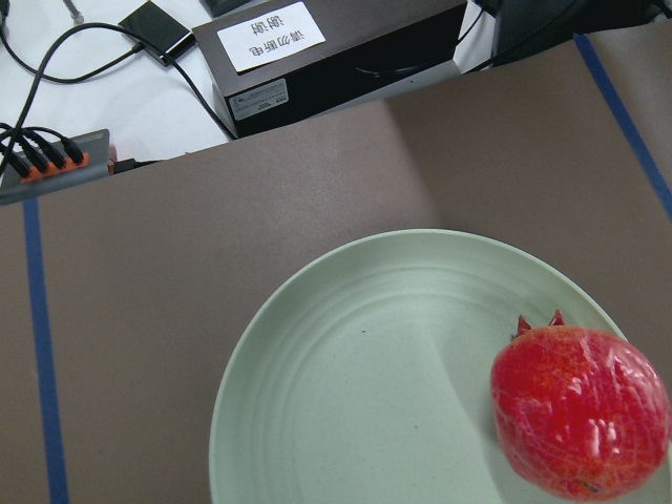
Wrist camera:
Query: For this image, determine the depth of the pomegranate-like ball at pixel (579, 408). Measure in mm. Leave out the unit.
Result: 196
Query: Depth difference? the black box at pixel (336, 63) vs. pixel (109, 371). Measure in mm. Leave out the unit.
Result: 122
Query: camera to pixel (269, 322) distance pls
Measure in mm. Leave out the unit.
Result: 262
